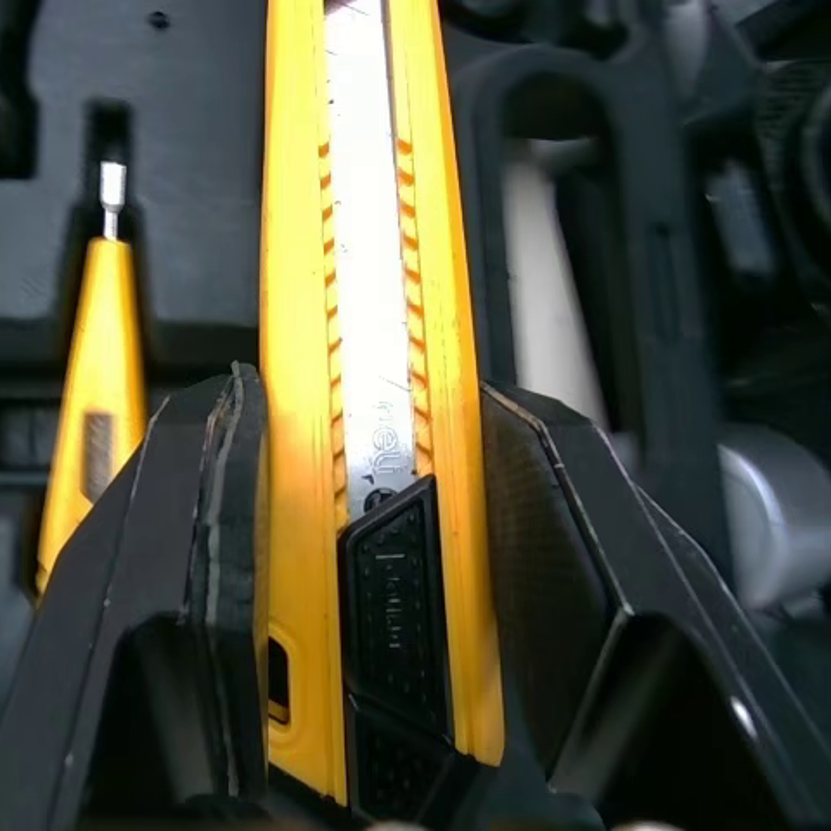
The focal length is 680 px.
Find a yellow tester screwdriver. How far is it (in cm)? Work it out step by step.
Location: (96, 383)
Edges: (65, 375), (142, 388)
Apparent size = √((142 - 65)² + (388 - 375)²) = 78 px
True size ≈ 1.3 cm
Depth = focal length · true size / apparent size = 680 · 1.3 / 78 = 11.3 cm
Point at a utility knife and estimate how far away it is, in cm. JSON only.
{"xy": [366, 397], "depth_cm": 9.6}
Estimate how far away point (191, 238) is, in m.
0.120
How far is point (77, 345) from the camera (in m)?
0.117
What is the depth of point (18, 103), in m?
0.122
